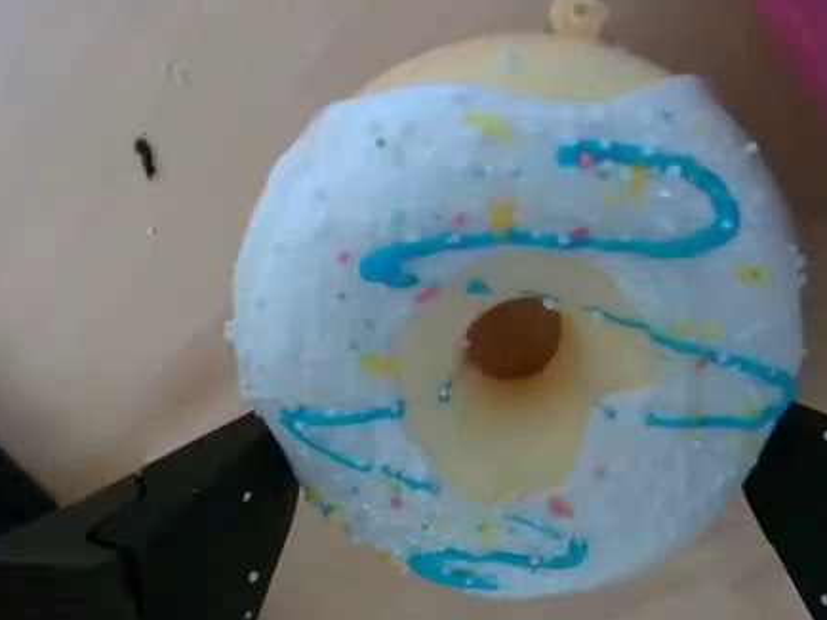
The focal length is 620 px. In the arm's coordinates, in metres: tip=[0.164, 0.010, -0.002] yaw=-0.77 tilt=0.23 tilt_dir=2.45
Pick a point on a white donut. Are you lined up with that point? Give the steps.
White donut: pixel (519, 325)
Spot straight below the gripper: (513, 409)
Error right in the image ≈ 0.001 m
Error up in the image ≈ 0.020 m
Image right, in the arm's axes = (cos(yaw), sin(yaw)) = (cos(-0.77), sin(-0.77)) = (0.718, -0.696)
Image up, in the arm's axes = (-sin(yaw), cos(yaw)) = (0.696, 0.718)
Move = error right * image right + error up * image up = 0.001 * (0.718, -0.696) + 0.020 * (0.696, 0.718) = (0.015, 0.014) m
Target = tip + move = (0.164, 0.010) + (0.015, 0.014) = (0.179, 0.024) m
Distance to move = sqrt(0.015^2 + 0.014^2) = 0.021 m
Lined up (within 0.02 m)? 0.021 >= 0.02, so no
